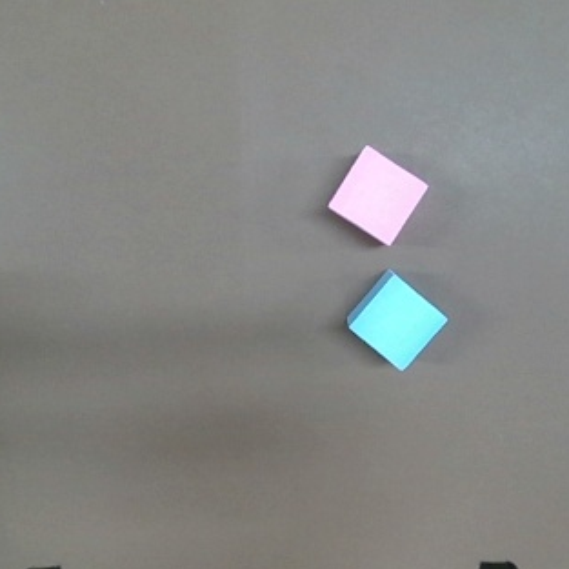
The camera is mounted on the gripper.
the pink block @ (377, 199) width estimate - 6.0 cm
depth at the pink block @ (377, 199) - 58.4 cm
